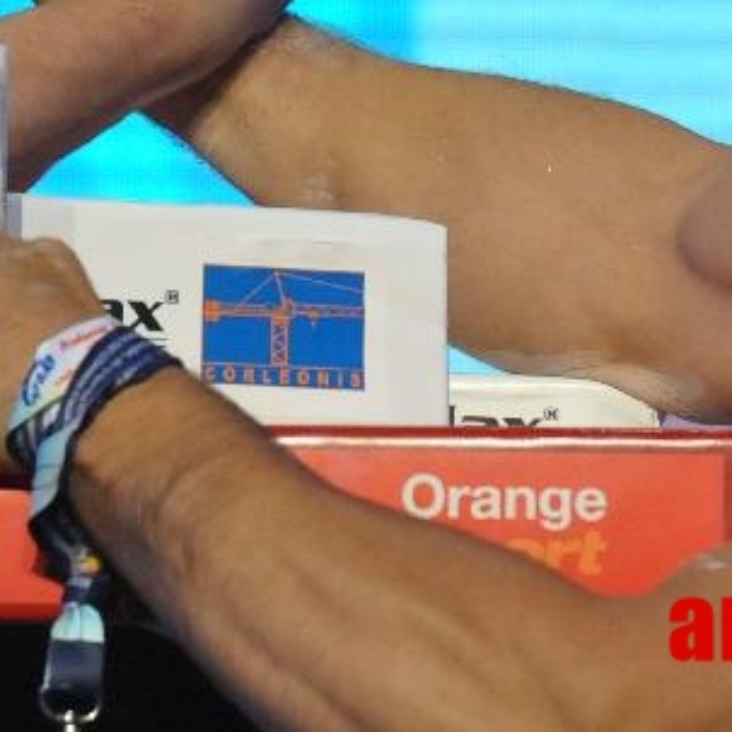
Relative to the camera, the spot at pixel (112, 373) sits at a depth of 1.49 meters.
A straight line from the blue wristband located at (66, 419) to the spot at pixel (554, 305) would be 0.69 meters long.
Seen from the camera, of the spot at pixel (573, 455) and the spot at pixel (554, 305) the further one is the spot at pixel (554, 305).
